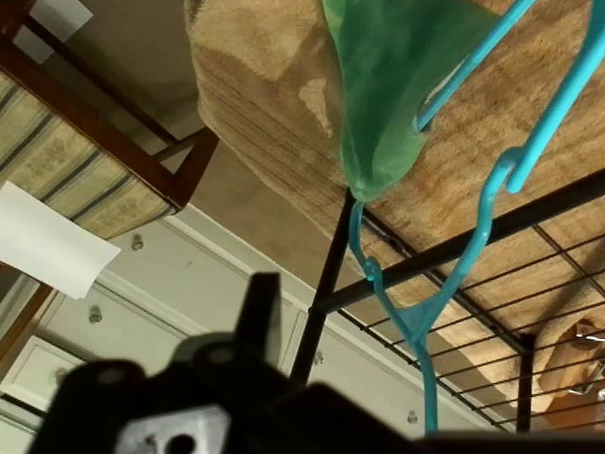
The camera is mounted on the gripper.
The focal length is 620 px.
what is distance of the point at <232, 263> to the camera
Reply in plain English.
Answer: The point at <232, 263> has a depth from the camera of 6.6 feet.
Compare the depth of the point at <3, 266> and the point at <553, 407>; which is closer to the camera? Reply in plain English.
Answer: Depth-wise, of the point at <3, 266> and the point at <553, 407>, the nearer is the point at <553, 407>.
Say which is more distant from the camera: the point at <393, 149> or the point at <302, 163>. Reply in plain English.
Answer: From the camera's viewpoint, the farther of the point at <393, 149> and the point at <302, 163> is the point at <302, 163>.
